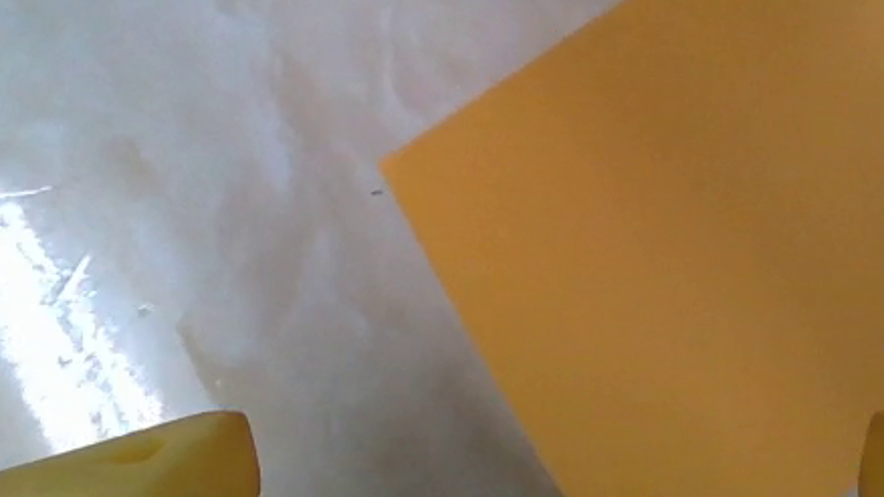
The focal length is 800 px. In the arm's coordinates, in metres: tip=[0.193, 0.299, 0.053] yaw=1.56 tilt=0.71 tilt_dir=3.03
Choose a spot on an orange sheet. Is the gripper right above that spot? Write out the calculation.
Orange sheet: pixel (774, 205)
Spot straight below the gripper: (550, 440)
Offset right in the image ~ 0.033 m
Offset up in the image ~ 0.032 m
Image right, in the arm's axes = (cos(yaw), sin(yaw)) = (cos(1.56), sin(1.56)) = (0.011, 1.000)
Image up, in the arm's axes = (-sin(yaw), cos(yaw)) = (-1.000, 0.011)
Move = offset right * image right + offset up * image up = 0.033 * (0.011, 1.000) + 0.032 * (-1.000, 0.011) = (-0.032, 0.033) m
New position = tip + move = (0.193, 0.299) + (-0.032, 0.033) = (0.161, 0.332) m
Length of the move = sqrt((-0.032)**2 + 0.033**2) = 0.046 m
Lined up (within 0.02 m)? 0.046 >= 0.02, so no
